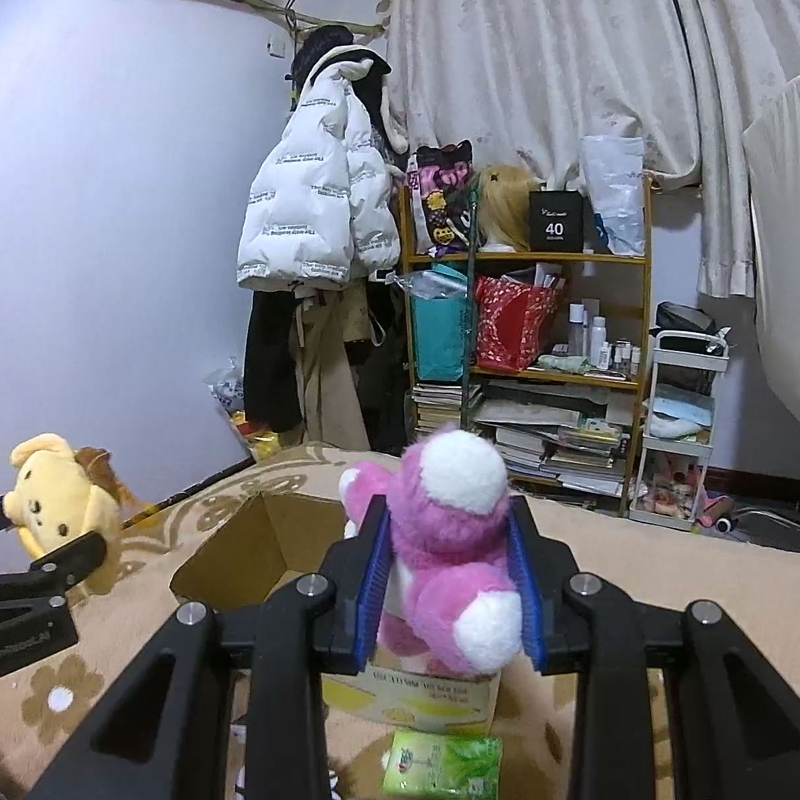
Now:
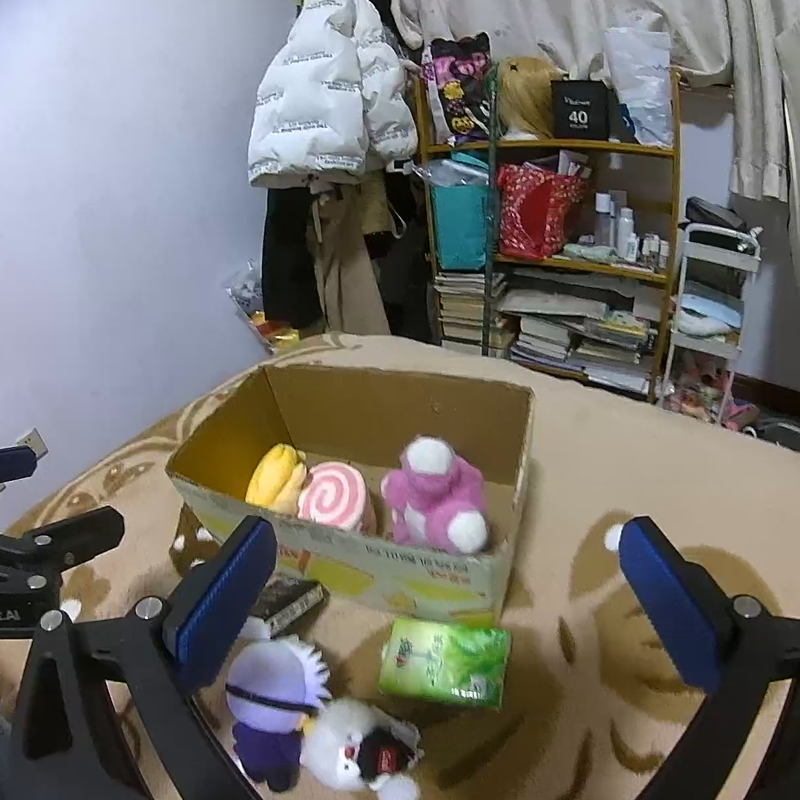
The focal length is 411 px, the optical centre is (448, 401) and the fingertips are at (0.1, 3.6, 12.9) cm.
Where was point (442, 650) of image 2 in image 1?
[441, 757]
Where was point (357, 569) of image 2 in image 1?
[360, 689]
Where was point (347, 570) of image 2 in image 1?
[351, 690]
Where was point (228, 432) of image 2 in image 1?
[226, 557]
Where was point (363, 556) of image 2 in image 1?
[369, 680]
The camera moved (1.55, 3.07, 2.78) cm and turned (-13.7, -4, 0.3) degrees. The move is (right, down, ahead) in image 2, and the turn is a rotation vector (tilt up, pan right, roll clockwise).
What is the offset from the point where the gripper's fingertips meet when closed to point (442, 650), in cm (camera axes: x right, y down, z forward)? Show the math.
Same point in image 1: (441, 757)
Lens distortion: too large to triangulate
Depth by eye ≈ 21.5 cm
Right of the camera ≈ -0.3 cm
Down from the camera ≈ 15.0 cm
From the fingertips = (right, down, depth) − fingertips = (-0.3, 15.0, 21.5) − (0.1, 3.6, 12.9) = (-0.4, 11.4, 8.6) cm
Would the fingertips close on that exact spot? no
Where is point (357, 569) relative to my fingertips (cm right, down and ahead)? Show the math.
Same point in image 1: (360, 689)
Lens distortion: too large to triangulate
Depth by eye ≈ 22.9 cm
Right of the camera ≈ -5.5 cm
Down from the camera ≈ 10.1 cm
From the fingertips = (right, down, depth) − fingertips = (-5.5, 10.1, 22.9) − (0.1, 3.6, 12.9) = (-5.6, 6.5, 10.0) cm
Would the fingertips close on that exact spot? no
